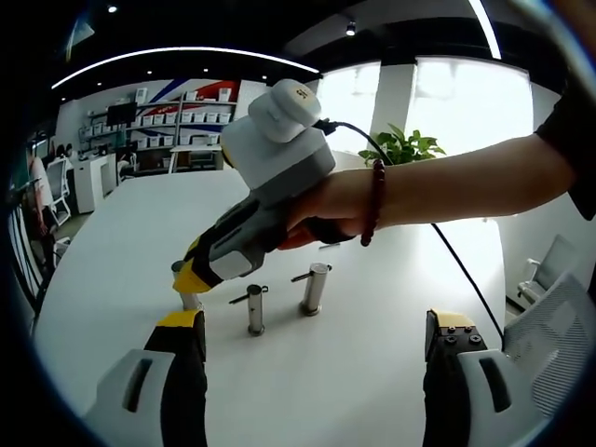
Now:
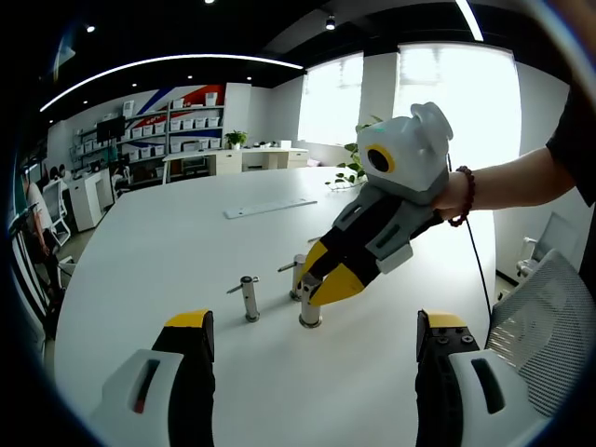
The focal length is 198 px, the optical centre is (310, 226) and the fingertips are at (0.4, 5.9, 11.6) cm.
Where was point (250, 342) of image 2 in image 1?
[253, 354]
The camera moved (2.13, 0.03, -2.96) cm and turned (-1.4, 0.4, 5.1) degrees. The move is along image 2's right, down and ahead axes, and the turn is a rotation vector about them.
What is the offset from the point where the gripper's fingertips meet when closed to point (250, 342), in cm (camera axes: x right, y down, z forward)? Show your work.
Match in image 1: (253, 354)
Lens distortion: too large to triangulate
Depth ≈ 18.6 cm
Right of the camera ≈ -6.7 cm
Down from the camera ≈ 12.9 cm
Offset = (right, down, depth) − fingertips = (-6.7, 12.9, 18.6) − (0.4, 5.9, 11.6) = (-7.1, 7.0, 7.0) cm
Would closing now pinch that exact spot? no
